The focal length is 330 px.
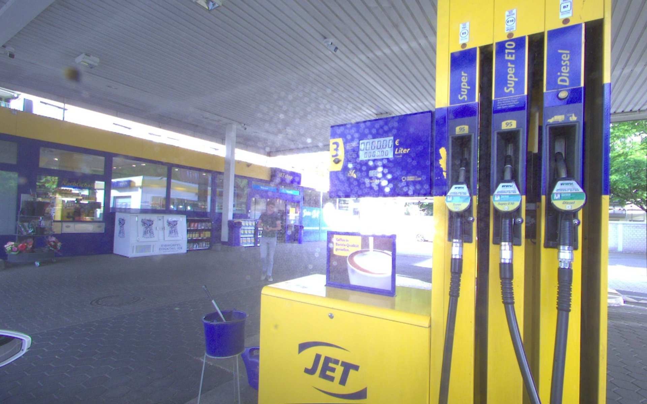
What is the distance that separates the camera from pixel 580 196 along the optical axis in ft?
3.66

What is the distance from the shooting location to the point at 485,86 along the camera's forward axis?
1.27 metres

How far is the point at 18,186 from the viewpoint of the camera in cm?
810

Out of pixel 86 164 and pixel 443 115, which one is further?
pixel 86 164

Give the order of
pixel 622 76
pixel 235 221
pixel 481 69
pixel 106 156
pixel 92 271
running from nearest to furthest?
1. pixel 622 76
2. pixel 481 69
3. pixel 92 271
4. pixel 106 156
5. pixel 235 221

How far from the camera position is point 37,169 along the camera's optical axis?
329 inches

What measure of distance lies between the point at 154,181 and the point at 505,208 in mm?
17337

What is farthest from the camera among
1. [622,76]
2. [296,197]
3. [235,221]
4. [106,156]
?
[296,197]

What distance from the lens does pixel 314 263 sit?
35.4ft

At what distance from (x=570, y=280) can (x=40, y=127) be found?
12.8 meters

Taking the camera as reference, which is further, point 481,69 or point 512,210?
point 481,69

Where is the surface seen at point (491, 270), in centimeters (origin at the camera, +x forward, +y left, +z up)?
(739, -375, -135)

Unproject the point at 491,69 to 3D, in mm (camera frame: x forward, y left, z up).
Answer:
(1113, -564, 449)

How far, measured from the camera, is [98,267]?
7694 mm

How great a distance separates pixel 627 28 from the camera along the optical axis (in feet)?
3.46

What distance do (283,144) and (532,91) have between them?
15.0 metres

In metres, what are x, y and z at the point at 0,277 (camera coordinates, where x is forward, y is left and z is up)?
(6.30, 6.16, -1.27)

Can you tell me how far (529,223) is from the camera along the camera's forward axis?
47.0 inches

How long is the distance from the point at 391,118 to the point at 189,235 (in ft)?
37.1

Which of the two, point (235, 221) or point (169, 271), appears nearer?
point (169, 271)

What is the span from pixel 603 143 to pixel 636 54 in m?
0.28

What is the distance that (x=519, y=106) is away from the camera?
3.53ft

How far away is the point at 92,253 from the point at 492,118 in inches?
434
